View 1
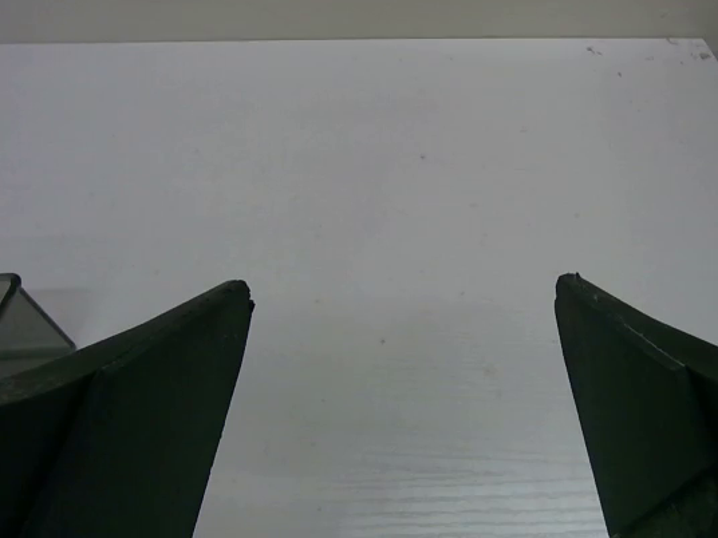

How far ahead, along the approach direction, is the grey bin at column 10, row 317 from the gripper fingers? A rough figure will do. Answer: 47 millimetres or so.
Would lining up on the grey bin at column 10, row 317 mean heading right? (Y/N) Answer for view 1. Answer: N
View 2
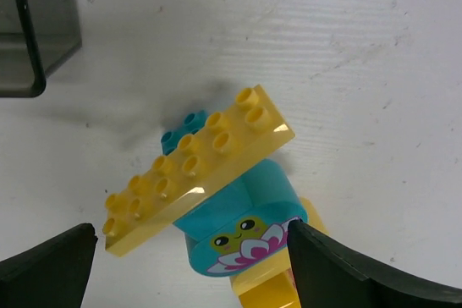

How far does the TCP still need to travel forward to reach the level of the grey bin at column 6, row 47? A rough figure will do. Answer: 75 millimetres forward.
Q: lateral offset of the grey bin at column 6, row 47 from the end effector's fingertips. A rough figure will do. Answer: Roughly 91 millimetres to the left.
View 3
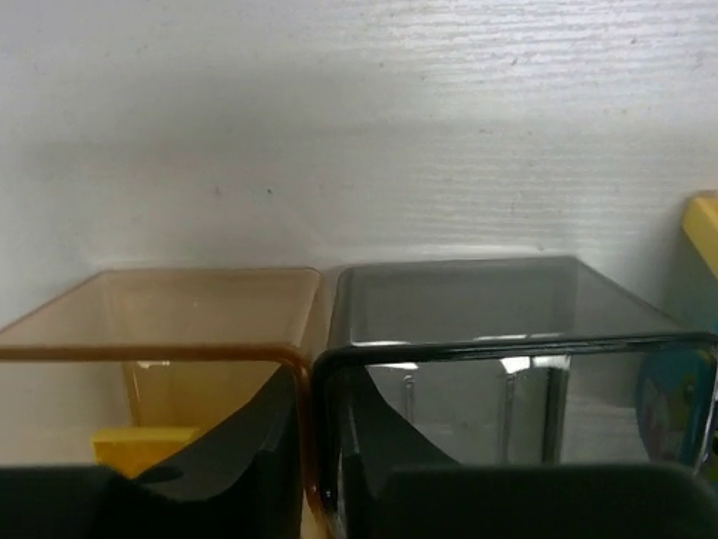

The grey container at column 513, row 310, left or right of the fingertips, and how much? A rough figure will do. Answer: For the grey container at column 513, row 310: 46 millimetres to the right.
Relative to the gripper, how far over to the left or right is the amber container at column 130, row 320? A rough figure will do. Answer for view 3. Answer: My estimate is 56 millimetres to the left.
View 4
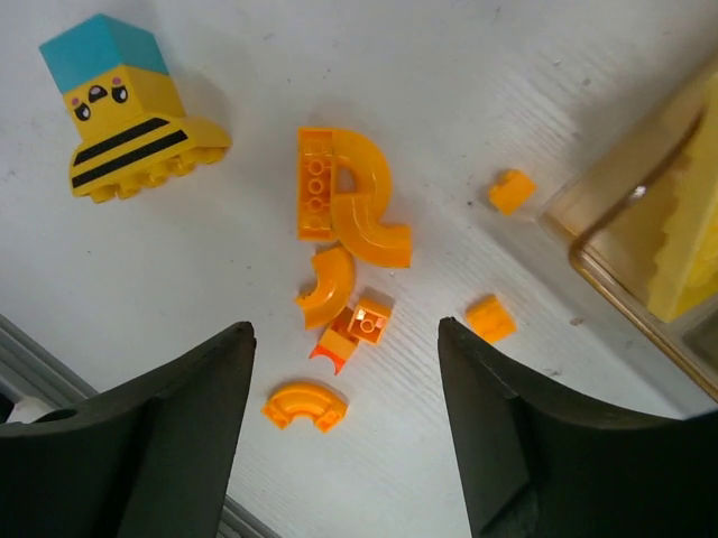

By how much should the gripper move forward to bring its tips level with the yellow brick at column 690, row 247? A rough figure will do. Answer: Around 16 millimetres forward.
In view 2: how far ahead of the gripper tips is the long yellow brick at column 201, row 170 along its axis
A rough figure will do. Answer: Roughly 10 millimetres ahead of the tips.
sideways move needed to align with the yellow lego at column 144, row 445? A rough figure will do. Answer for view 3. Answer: Just about 52 millimetres to the left.
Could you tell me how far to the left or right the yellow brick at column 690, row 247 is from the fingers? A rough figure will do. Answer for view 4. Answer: For the yellow brick at column 690, row 247: 112 millimetres to the right.
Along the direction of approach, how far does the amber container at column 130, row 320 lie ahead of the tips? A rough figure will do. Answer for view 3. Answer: Something like 16 millimetres.
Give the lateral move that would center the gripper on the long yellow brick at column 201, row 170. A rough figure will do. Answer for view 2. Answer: My estimate is 5 millimetres to the right.
